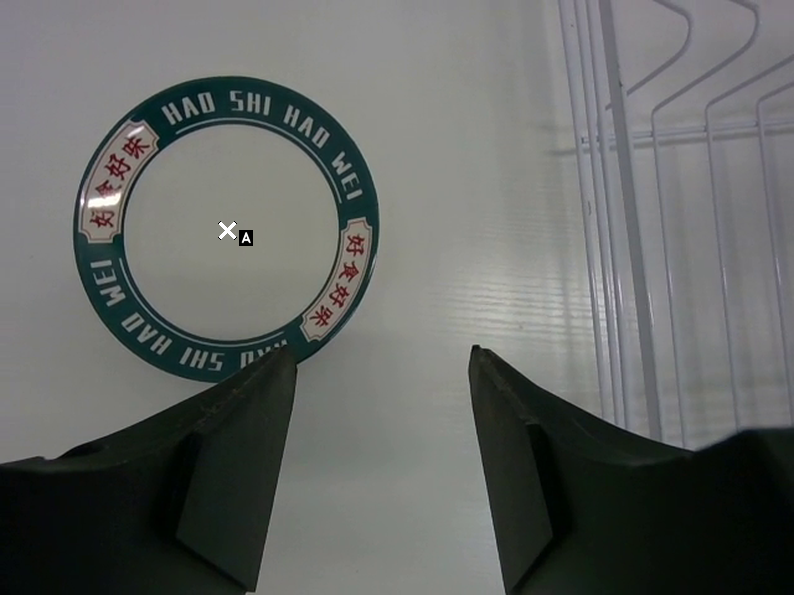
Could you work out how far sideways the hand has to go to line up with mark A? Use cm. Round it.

10 centimeters left

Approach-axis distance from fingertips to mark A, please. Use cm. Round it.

14 centimeters

